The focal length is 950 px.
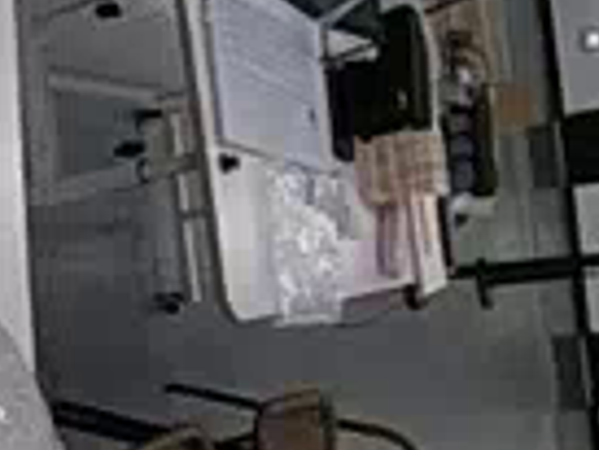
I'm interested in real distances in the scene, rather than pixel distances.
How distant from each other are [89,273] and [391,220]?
0.750 meters

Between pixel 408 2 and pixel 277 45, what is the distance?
303 millimetres

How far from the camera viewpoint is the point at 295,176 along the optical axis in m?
1.313

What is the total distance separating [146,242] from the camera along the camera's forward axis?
2.357 meters

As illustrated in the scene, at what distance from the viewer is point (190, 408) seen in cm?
246.1

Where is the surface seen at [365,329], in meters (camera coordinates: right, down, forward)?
(0.248, 0.429, 3.940)

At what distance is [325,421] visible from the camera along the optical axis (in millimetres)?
2074

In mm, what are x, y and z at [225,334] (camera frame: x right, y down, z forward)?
(-220, 312, 2698)

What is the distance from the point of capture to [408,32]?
159.8 cm

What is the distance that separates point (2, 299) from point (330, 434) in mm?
1585

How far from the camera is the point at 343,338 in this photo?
3.654 metres

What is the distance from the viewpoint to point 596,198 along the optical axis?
894.9 centimetres

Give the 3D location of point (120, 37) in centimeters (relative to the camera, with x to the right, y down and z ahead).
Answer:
(-43.1, -44.7, 223.8)

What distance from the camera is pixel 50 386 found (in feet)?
6.271

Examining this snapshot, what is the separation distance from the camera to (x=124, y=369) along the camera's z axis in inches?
85.88
